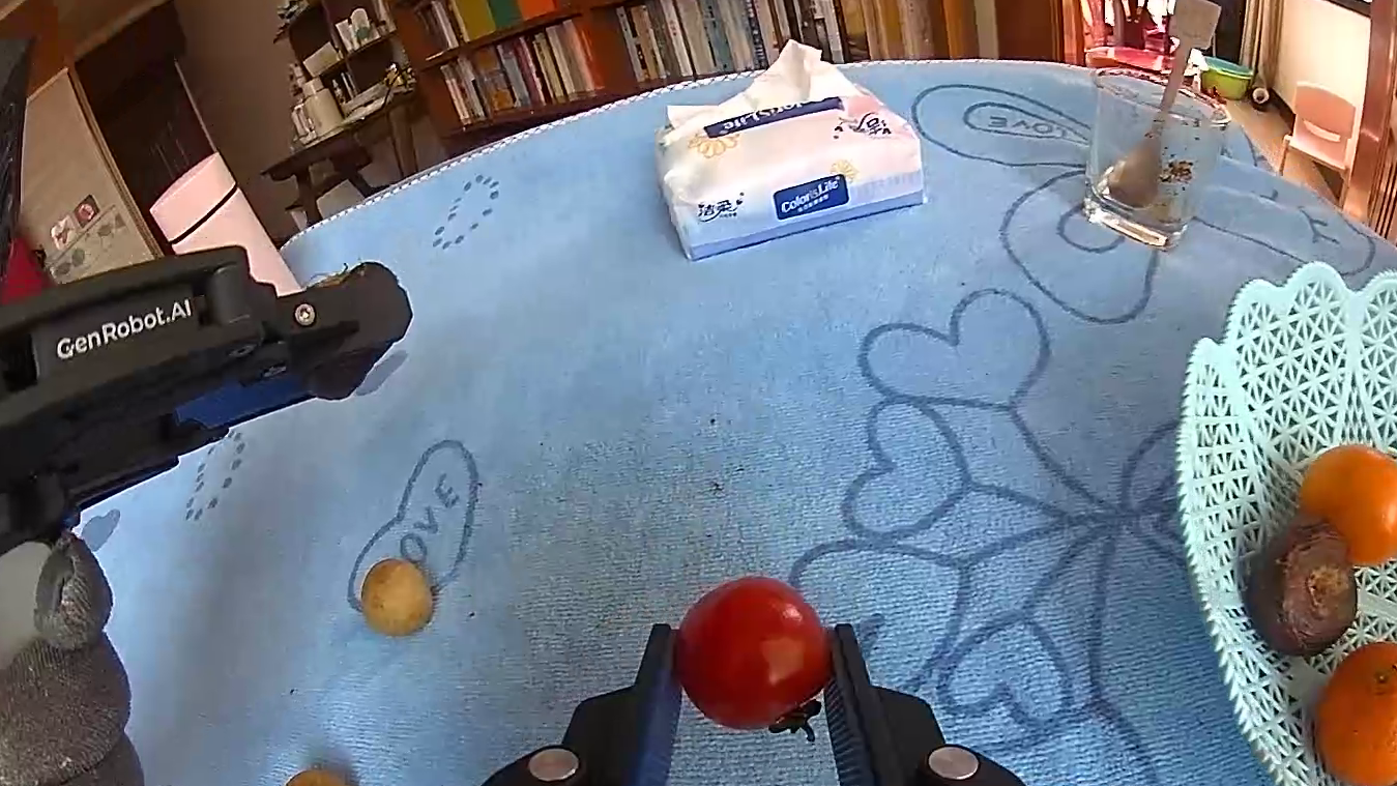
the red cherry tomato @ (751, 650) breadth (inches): 1
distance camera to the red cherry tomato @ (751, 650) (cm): 11
